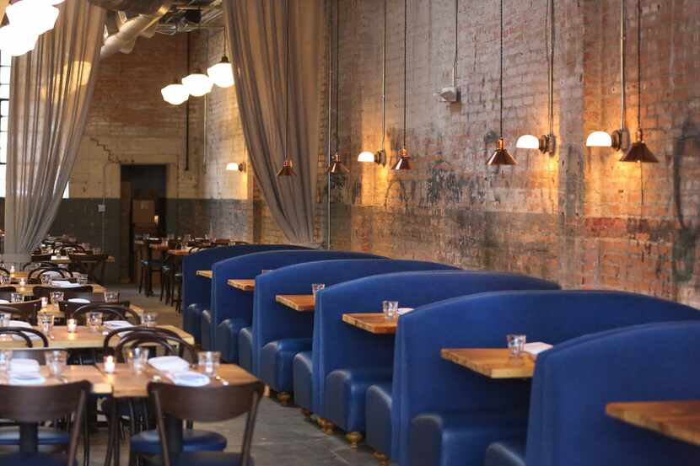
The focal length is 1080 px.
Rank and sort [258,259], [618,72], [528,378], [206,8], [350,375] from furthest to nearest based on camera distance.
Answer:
[206,8], [258,259], [618,72], [350,375], [528,378]

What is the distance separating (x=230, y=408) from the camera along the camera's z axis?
4266 mm

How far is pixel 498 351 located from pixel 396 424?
0.80 metres

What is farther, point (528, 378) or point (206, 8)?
point (206, 8)

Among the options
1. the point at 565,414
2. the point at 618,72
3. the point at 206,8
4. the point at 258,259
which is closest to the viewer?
the point at 565,414

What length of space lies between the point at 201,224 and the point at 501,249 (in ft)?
38.1

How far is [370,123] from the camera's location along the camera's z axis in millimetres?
13234

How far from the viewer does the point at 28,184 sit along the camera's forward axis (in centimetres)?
1174

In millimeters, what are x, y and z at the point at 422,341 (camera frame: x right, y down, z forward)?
(373, 556, 5539)

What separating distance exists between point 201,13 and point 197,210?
4002 mm

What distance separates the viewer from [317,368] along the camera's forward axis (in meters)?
7.01

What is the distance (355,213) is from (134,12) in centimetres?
378

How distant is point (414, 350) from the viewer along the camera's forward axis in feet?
18.1

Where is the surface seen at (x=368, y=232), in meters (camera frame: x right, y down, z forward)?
(0.22, -0.01, 13.27)

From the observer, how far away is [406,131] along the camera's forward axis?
12.3 meters

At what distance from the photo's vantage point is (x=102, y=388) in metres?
4.54

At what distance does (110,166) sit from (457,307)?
607 inches

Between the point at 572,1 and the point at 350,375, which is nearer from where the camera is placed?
the point at 350,375

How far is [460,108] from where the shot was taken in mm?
10883

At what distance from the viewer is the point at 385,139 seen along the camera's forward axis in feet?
42.2

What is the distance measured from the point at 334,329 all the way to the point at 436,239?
15.2ft

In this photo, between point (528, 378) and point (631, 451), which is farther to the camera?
point (528, 378)

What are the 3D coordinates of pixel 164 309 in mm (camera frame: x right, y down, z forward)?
(-2539, 1048, 14805)
